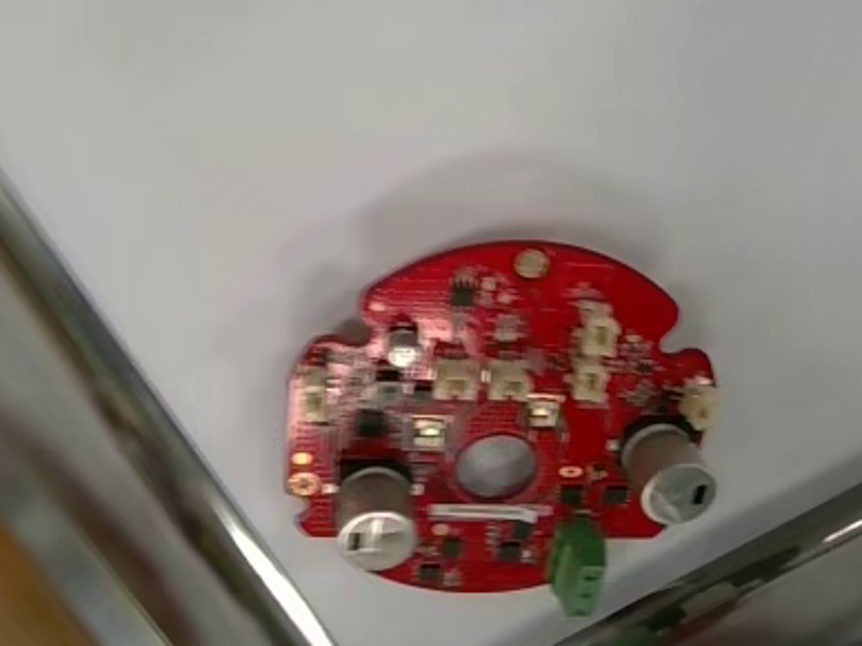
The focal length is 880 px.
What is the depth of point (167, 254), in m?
0.177
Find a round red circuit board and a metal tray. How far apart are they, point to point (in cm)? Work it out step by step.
Round red circuit board: at (498, 425), depth ~ 18.5 cm
Metal tray: at (161, 487), depth ~ 18.3 cm
Difference across the image ~ 7.2 cm
Depth difference = 18.5 - 18.3 = 0.2 cm
Straight-line distance = sqrt(difference across the image**2 + depth difference**2) = sqrt(7.2**2 + 0.2**2) = 7.2 cm
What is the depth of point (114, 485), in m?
0.174
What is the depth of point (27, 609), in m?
0.199
